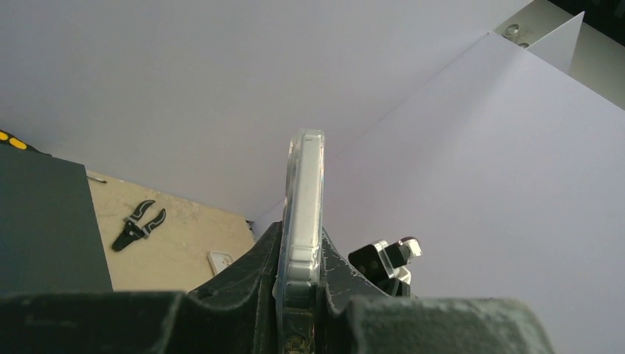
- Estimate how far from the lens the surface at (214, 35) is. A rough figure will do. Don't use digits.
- fifty-three centimetres
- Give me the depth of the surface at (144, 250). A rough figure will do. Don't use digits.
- fifty-nine centimetres
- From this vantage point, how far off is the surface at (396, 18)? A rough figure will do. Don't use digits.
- seventy centimetres
